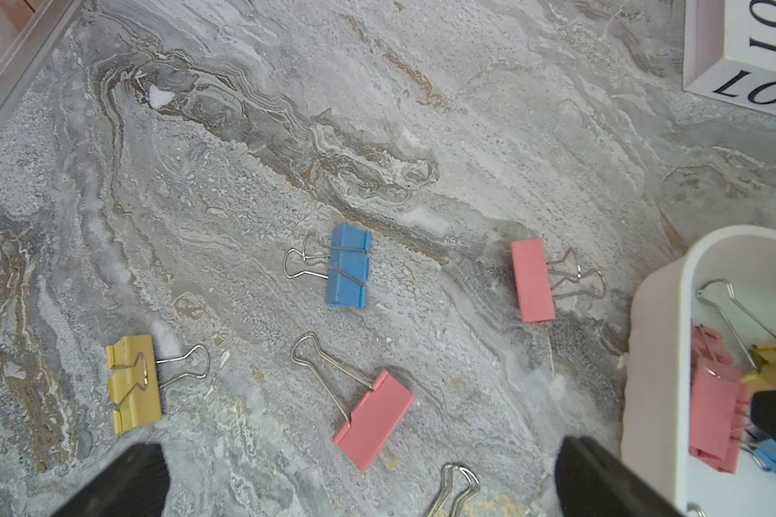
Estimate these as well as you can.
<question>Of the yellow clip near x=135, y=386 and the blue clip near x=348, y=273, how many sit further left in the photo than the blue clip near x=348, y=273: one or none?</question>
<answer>one</answer>
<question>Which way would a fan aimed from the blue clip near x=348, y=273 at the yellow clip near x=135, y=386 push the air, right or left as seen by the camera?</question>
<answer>left</answer>
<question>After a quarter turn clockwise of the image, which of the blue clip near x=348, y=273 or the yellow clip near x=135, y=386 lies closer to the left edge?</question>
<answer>the yellow clip</answer>
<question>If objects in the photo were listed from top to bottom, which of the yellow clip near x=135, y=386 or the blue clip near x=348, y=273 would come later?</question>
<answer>the yellow clip</answer>
